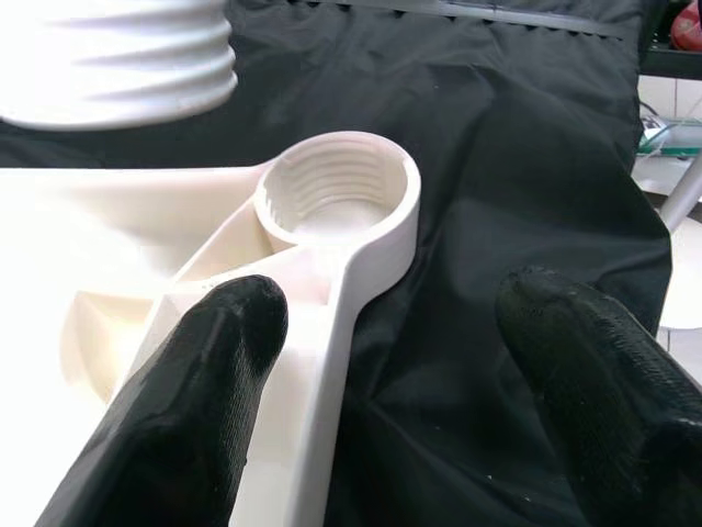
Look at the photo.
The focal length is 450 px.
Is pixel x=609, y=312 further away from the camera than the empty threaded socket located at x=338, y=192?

no

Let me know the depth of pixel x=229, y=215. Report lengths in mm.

about 162 mm

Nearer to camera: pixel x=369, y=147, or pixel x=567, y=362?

pixel x=567, y=362

